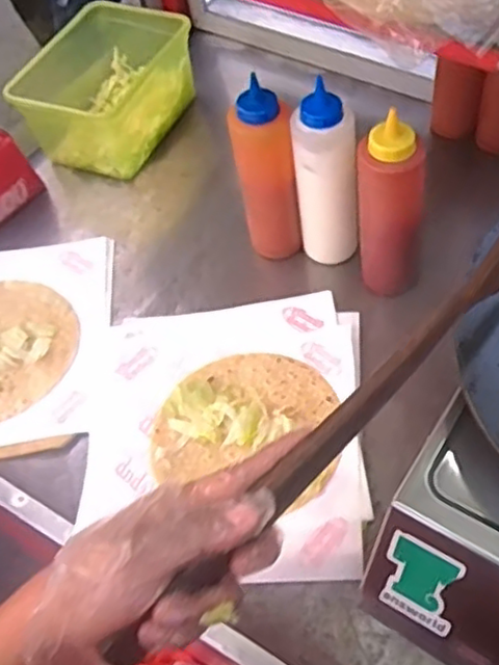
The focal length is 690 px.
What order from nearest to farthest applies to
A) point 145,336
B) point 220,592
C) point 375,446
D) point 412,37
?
point 220,592 → point 412,37 → point 375,446 → point 145,336

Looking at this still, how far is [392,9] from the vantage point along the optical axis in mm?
495

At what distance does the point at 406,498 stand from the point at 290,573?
143 millimetres

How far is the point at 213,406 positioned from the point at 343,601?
8.57 inches

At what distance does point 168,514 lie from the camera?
1.172ft

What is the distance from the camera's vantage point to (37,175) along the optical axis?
2.971 ft

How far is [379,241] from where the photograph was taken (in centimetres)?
68.3

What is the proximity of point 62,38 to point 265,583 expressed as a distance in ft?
2.388

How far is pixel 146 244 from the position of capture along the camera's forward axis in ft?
2.747

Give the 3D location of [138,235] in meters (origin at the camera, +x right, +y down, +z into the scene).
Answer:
(-0.127, -0.114, 0.847)

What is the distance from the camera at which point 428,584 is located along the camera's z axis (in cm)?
47.8

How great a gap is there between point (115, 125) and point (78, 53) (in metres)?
0.155

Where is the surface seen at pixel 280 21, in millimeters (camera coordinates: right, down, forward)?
(52, -469, 1062)

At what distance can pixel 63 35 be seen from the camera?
937mm

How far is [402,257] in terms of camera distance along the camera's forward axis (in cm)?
69.4

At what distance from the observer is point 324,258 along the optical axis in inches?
30.08

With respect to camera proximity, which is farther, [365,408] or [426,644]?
[426,644]

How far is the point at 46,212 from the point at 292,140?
15.37 inches

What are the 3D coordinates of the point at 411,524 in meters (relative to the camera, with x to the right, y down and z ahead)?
(0.116, 0.137, 0.474)

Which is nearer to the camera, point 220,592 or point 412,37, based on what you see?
point 220,592

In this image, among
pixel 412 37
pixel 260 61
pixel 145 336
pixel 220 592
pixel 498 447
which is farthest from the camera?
pixel 260 61

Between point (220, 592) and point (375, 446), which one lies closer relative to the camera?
point (220, 592)

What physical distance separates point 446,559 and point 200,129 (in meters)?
0.688
